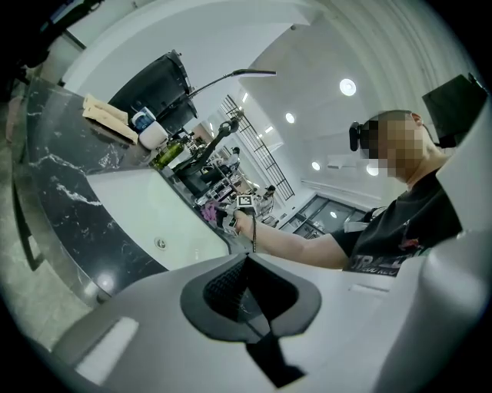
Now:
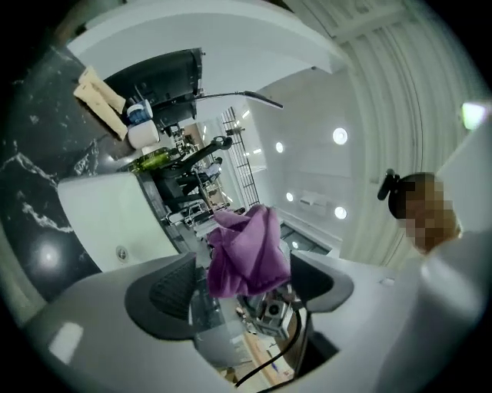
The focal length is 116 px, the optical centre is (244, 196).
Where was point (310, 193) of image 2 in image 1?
[336, 156]
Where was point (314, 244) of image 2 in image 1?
[353, 209]
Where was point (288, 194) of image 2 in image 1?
[314, 163]
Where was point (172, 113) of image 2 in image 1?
[174, 119]
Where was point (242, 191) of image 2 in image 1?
[266, 173]
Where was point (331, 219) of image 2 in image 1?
[365, 178]
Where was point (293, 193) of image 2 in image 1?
[318, 161]
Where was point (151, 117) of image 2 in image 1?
[154, 119]
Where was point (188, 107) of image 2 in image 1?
[186, 107]
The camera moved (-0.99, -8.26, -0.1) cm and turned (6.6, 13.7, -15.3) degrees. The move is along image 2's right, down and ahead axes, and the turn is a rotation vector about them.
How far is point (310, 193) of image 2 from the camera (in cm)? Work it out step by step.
Same point in image 1: (336, 156)
Lens distortion: too large to triangulate
Depth by eye ≈ 489.1 cm
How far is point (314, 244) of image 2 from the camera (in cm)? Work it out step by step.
Same point in image 1: (353, 209)
Lens distortion: too large to triangulate
Depth by eye ≈ 475.8 cm
